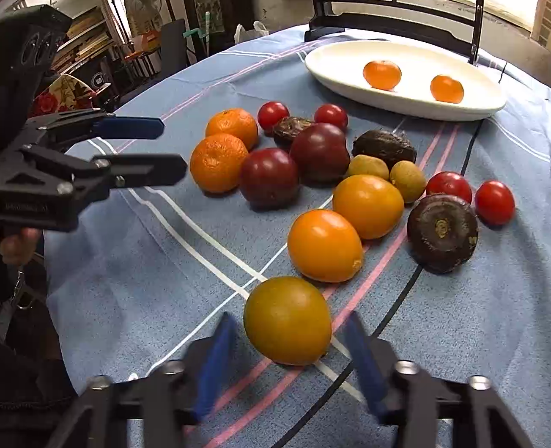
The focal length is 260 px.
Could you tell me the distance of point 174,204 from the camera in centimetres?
18.9

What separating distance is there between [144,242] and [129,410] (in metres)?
0.131

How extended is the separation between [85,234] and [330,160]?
211mm

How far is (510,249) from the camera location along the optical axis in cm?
11.8

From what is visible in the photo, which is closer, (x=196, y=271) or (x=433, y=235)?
(x=433, y=235)

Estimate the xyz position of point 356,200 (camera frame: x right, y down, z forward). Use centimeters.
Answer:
(4.2, -1.3, 13.1)

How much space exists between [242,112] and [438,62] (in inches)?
12.80

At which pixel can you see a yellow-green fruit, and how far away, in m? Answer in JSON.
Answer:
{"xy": [287, 320], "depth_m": 0.096}

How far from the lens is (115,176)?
0.353ft

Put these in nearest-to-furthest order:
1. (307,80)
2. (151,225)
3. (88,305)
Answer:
(88,305)
(151,225)
(307,80)

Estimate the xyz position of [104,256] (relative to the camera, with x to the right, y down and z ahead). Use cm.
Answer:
(-13.0, 2.1, 16.6)

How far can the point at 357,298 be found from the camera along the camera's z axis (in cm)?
12.2

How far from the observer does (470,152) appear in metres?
0.173

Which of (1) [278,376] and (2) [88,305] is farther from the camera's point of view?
(2) [88,305]

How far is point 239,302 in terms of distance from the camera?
0.133 m

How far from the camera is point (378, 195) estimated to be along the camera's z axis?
0.129 m

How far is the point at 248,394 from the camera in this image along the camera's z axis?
102mm

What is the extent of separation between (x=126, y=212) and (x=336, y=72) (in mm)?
293
